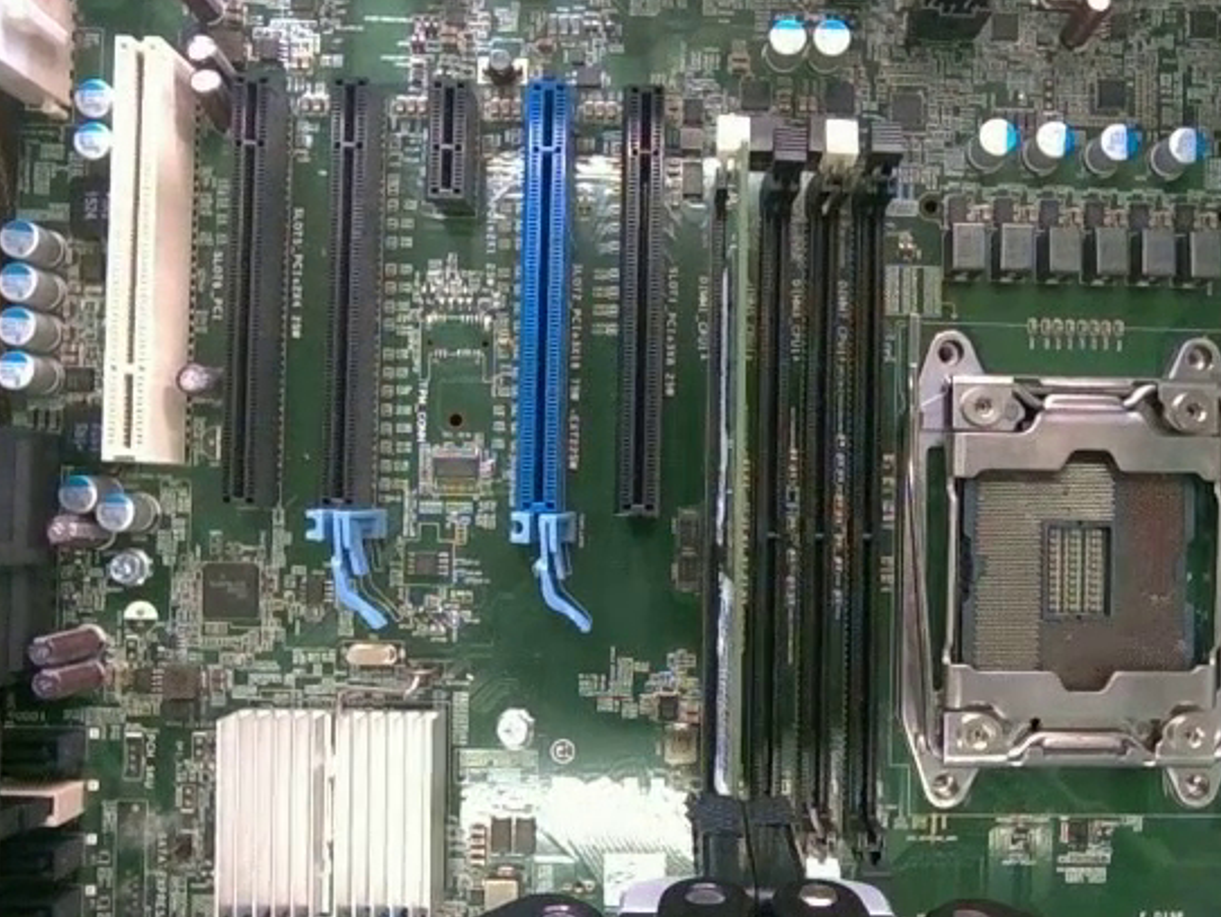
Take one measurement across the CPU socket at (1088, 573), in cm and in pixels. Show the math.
Actual size ~ 8.3 cm
Edge pixels: (1088, 379), (1088, 764)
Size in pixels = 764 - 379 = 385 px
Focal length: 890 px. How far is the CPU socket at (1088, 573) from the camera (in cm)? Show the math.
Distance = focal length * actual size / size in pixels = 890 * 8.3 / 385 = 19.2 cm
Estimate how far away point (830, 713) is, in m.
0.189
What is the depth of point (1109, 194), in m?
0.196
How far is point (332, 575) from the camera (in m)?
0.189
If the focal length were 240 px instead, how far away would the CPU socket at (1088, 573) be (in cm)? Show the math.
Distance = focal length * actual size / size in pixels = 240 * 8.3 / 385 = 5.2 cm
